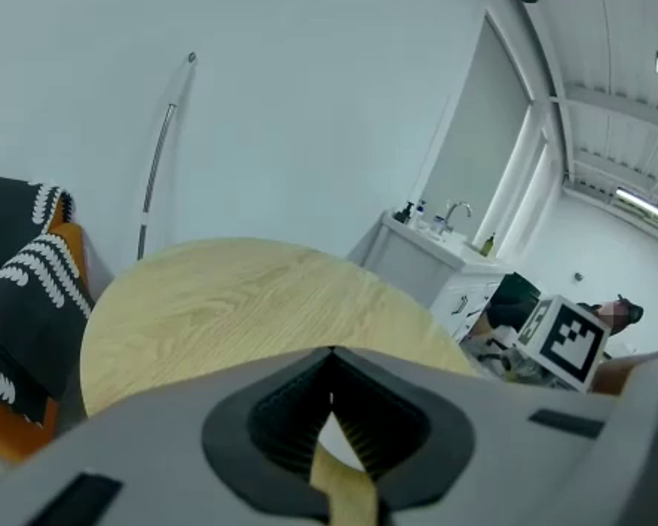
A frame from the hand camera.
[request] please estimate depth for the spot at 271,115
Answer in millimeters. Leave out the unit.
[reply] 663
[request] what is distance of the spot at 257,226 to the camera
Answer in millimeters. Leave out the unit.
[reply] 860
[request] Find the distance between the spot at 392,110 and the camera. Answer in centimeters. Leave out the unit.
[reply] 85.0
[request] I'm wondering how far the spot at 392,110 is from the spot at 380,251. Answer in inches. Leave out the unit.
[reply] 27.6
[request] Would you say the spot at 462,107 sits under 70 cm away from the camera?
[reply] nope
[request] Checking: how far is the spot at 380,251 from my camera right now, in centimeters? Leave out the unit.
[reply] 117.5
